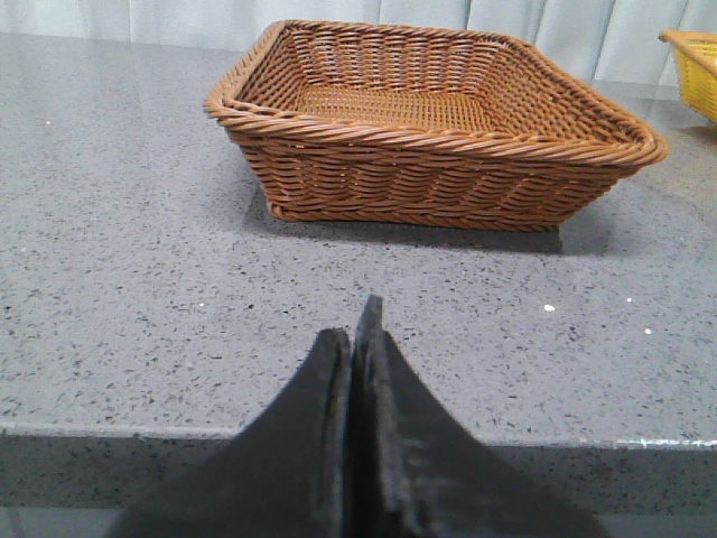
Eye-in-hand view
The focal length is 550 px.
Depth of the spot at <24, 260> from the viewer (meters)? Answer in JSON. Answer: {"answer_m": 0.258}
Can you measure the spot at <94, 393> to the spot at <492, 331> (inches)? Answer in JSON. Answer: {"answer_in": 6.2}
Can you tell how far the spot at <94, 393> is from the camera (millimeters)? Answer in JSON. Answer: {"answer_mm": 190}
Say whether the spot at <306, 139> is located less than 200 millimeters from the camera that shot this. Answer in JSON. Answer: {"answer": false}
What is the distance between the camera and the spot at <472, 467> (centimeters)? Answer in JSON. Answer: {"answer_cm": 6.6}
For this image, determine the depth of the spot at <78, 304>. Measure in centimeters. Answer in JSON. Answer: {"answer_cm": 23.3}
